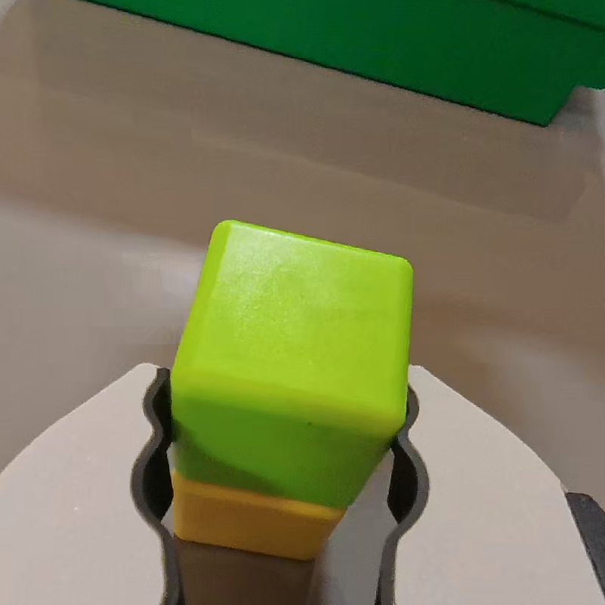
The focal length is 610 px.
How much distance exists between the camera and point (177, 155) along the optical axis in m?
0.269

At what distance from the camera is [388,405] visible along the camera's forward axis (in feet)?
0.341

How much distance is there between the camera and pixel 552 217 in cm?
28.7

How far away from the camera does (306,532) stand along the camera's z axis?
0.464ft

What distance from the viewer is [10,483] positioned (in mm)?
88
